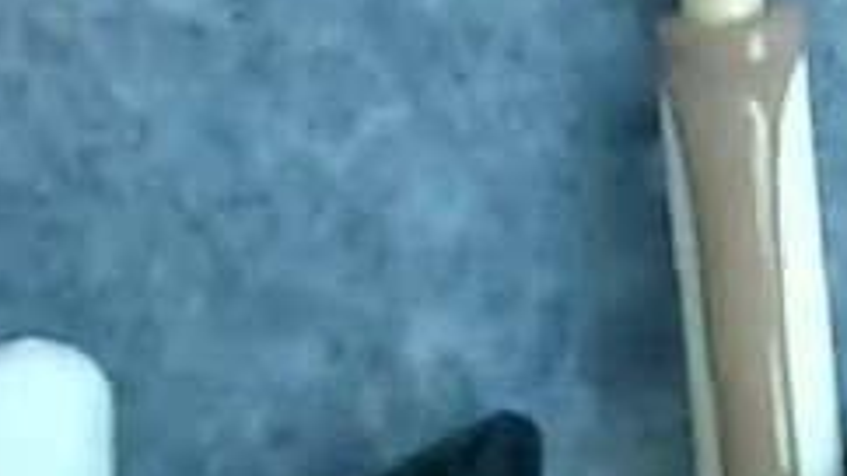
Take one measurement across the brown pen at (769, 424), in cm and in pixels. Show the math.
Physical span ≈ 1.0 cm
Edge pixels: (695, 432), (838, 418)
Span in pixels = √((838 - 695)² + (432 - 418)²) = 144 px
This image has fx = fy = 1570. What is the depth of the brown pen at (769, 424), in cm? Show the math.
Depth = focal length × physical span / span in pixels = 1570 × 1.0 / 144 = 10.9 cm
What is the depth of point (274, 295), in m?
0.116
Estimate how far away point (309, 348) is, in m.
0.117
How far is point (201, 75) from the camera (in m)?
0.114
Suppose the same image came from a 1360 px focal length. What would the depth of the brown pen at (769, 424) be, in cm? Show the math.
Depth = focal length × physical span / span in pixels = 1360 × 1.0 / 144 = 9.4 cm
